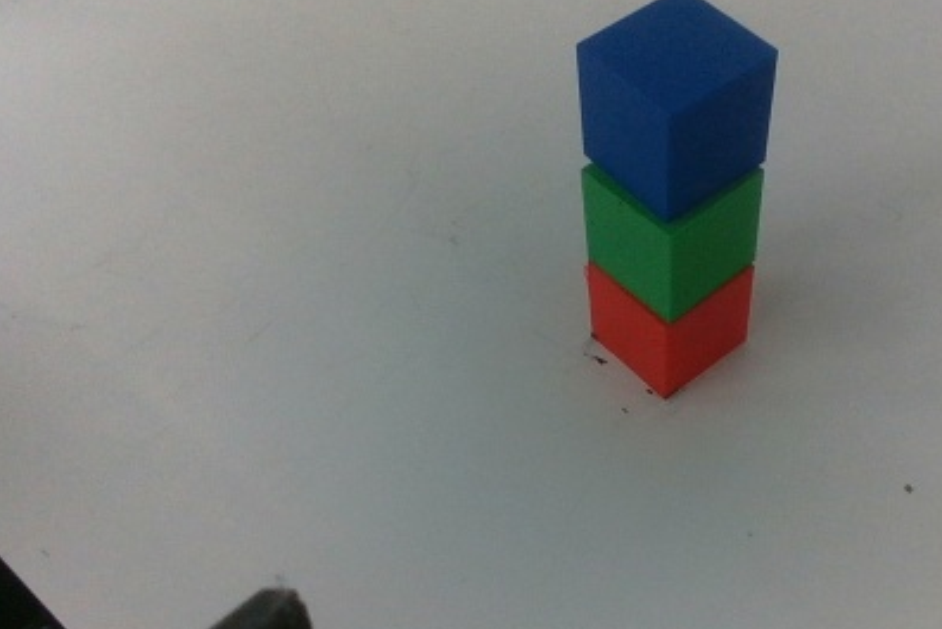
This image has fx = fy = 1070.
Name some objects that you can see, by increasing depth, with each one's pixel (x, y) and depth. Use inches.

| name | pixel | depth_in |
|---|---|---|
| green cube | [672, 267] | 15.7 |
| red cube | [663, 354] | 17.4 |

